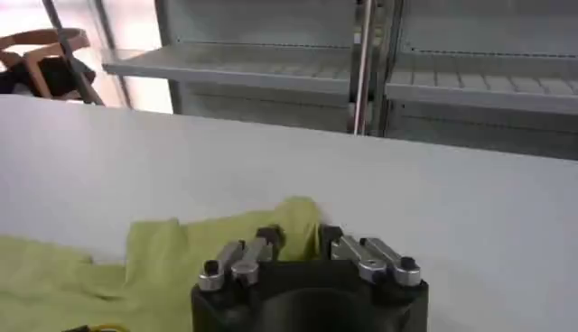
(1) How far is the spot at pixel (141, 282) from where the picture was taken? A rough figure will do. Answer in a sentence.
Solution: In camera coordinates, the spot at pixel (141, 282) has a depth of 19 cm.
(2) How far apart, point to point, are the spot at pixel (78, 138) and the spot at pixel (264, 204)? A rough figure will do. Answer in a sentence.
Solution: The direct distance between the spot at pixel (78, 138) and the spot at pixel (264, 204) works out to 29 cm.
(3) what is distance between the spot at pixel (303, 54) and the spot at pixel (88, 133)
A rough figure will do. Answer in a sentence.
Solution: The Euclidean distance from the spot at pixel (303, 54) to the spot at pixel (88, 133) measures 81 cm.
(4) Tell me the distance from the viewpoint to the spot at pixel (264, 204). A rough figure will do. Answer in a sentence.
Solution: The spot at pixel (264, 204) appears at a camera distance of 26 cm.
